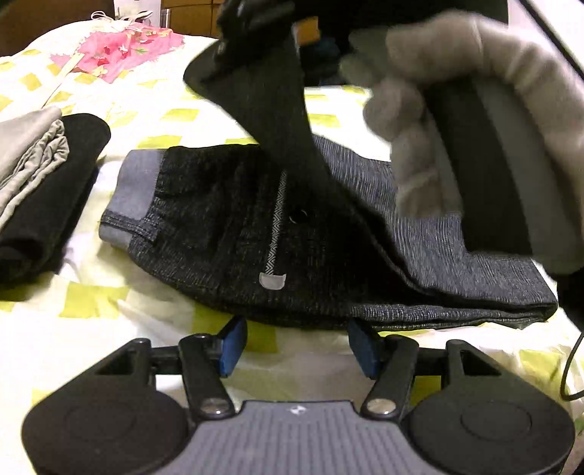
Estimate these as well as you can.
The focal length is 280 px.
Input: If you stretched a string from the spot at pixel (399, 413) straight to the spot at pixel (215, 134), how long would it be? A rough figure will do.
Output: Approx. 35 cm.
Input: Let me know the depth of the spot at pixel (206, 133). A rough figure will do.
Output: Approx. 34 cm.
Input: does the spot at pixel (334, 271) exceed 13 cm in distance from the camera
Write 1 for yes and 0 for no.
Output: 1
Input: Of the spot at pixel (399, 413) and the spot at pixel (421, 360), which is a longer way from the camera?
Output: The spot at pixel (421, 360).
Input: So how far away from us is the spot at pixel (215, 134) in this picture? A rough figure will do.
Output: Approx. 34 cm.
